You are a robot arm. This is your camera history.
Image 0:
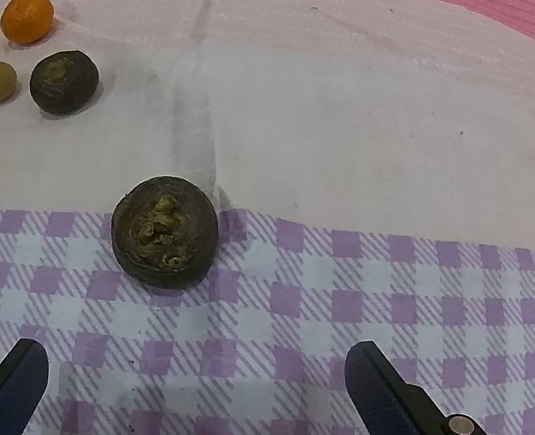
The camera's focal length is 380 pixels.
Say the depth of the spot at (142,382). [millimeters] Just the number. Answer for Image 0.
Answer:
125
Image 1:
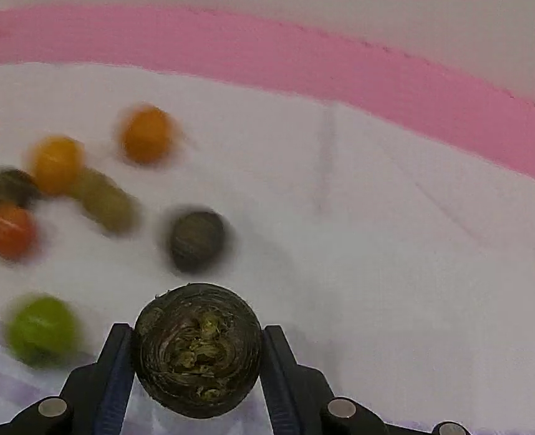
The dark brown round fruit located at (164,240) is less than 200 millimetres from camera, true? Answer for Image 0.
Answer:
Yes.
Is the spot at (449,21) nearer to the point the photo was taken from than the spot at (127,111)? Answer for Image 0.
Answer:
No.
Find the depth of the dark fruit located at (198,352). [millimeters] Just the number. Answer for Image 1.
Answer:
96
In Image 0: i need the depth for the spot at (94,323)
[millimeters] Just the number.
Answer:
133
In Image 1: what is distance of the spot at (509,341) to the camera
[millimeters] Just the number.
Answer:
214
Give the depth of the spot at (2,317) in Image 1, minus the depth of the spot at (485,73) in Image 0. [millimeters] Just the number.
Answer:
-75
